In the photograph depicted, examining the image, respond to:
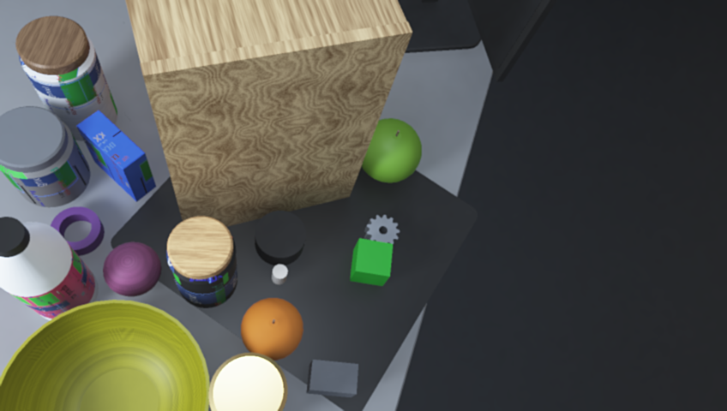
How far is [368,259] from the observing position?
644 millimetres

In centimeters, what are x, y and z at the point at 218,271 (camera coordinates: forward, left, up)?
(53.3, 13.4, -6.1)

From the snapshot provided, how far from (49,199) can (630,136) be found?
149.7 cm

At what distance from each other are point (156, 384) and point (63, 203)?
0.743 ft

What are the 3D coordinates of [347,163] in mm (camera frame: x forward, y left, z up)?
(622, 17, 45)

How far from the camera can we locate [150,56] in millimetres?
391

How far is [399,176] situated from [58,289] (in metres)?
0.38

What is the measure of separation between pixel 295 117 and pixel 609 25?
1610 mm

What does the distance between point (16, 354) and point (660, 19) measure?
197.1cm

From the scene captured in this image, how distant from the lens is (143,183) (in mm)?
644

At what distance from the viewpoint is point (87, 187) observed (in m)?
0.66

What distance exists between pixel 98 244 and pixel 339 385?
0.30 metres

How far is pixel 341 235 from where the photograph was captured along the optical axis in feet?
2.27

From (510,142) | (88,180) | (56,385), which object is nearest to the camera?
(56,385)

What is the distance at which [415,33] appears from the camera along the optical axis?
82.6cm

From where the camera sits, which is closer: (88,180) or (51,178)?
(51,178)

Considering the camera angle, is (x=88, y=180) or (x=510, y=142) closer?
(x=88, y=180)

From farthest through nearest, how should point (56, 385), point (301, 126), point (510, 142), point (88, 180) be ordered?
point (510, 142) > point (88, 180) > point (56, 385) > point (301, 126)

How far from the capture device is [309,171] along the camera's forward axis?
0.61 m

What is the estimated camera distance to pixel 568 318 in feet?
4.50

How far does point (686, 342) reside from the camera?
1401mm

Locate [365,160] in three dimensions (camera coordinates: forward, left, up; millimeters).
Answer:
(686, -3, 53)
